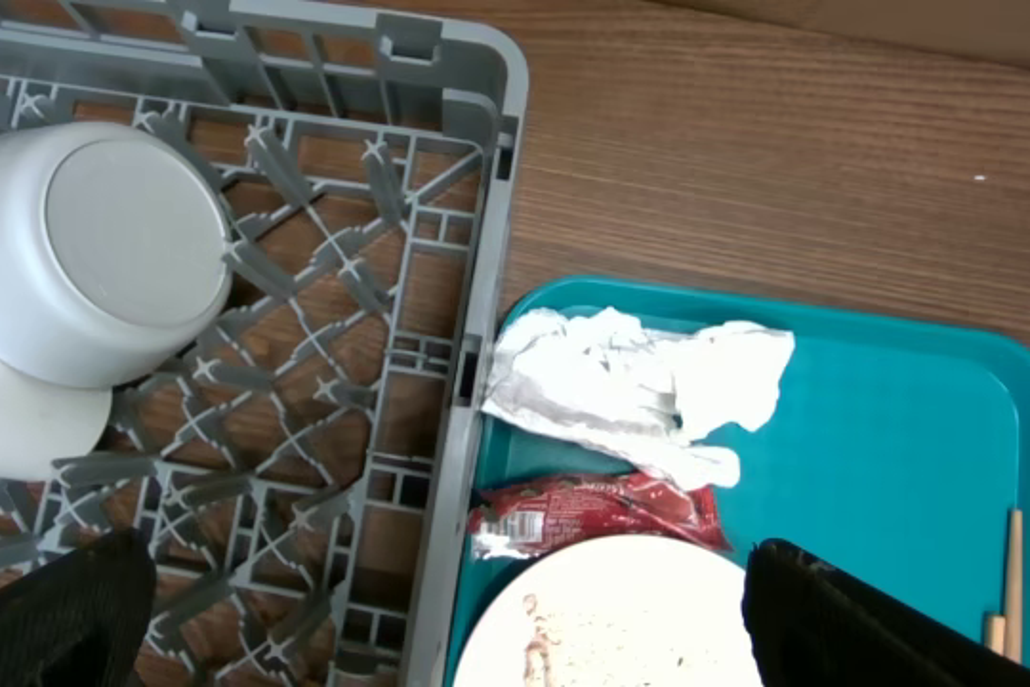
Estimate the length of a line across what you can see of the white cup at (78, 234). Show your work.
Physical size ≈ 10.9 cm
Opposite edges: (61, 127), (102, 387)
Apparent size = sqrt((102 - 61)^2 + (387 - 127)^2) = 263 px
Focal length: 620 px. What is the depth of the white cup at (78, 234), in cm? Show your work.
Depth = focal length * physical size / apparent size = 620 * 10.9 / 263 = 25.7 cm
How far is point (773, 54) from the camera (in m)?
0.374
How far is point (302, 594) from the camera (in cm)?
31.8
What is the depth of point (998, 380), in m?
0.338
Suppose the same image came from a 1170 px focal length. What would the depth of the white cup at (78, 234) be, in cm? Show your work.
Depth = focal length * physical size / apparent size = 1170 * 10.9 / 263 = 48.5 cm
